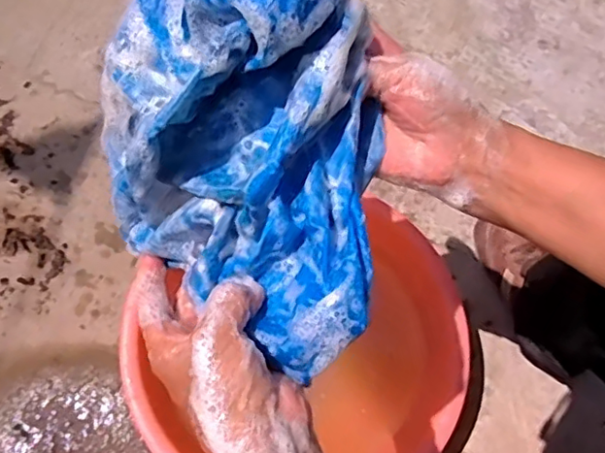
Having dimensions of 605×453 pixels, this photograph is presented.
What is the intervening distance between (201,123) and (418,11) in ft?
2.383

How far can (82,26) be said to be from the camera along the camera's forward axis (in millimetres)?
893

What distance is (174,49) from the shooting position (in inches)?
12.44

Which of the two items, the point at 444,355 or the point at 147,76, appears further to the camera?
the point at 444,355

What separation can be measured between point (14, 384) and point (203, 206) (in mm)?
556

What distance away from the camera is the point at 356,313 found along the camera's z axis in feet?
1.006

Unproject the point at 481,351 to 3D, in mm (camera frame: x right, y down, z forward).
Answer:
(230, 162, 776)

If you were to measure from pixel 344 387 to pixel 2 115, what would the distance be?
0.626m

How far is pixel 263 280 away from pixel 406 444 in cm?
38.1

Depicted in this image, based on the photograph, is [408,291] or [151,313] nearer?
[151,313]

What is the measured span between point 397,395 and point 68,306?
43.8 centimetres

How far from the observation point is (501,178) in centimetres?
33.9

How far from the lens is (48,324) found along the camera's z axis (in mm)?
756

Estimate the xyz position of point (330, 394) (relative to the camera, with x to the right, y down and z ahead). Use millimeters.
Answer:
(33, 199, 702)

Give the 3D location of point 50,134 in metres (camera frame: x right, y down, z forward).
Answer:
(-0.369, -0.135, 0.834)

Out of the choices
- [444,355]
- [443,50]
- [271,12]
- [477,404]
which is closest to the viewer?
[271,12]

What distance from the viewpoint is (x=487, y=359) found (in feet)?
2.561

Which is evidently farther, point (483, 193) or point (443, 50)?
point (443, 50)

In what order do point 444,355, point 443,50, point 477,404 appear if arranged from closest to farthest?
point 444,355 → point 477,404 → point 443,50

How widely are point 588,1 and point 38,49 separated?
0.870 meters

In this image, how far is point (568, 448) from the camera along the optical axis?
0.747 meters

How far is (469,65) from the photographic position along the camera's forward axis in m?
0.911

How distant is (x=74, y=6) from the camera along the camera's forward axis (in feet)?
2.942
